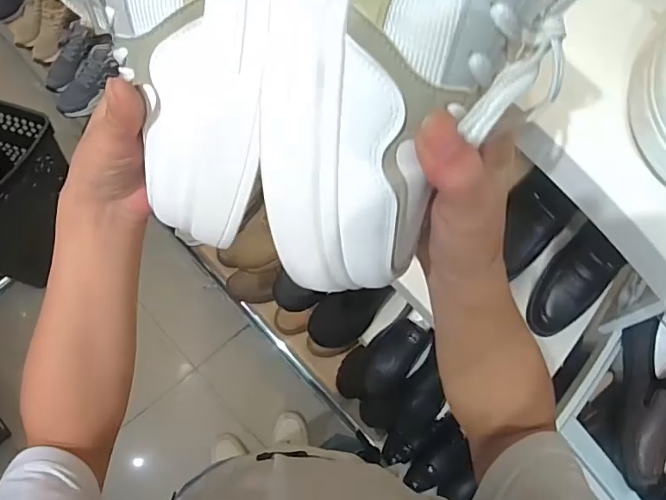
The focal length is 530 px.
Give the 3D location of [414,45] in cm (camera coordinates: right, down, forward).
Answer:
(3.2, -7.0, 17.9)

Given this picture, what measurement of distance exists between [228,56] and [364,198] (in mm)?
79

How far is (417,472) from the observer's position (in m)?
1.145

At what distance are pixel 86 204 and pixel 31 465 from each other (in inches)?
7.50

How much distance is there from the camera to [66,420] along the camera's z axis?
33.0cm

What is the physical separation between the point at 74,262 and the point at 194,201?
12.3 centimetres

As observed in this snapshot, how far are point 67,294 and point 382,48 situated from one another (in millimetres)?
251

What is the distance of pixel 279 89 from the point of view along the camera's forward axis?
196 mm

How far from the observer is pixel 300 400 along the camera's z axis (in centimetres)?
141.8

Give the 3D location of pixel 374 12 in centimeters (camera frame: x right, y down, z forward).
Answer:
(1.9, -8.3, 17.8)

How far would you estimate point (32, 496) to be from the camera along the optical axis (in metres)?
0.273

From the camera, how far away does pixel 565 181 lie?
1.157 feet

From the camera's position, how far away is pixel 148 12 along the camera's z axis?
20.0cm

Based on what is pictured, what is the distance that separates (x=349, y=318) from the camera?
1.042m

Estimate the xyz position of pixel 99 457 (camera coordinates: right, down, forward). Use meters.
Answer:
(-0.164, 0.162, 0.353)

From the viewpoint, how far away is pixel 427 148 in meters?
0.190
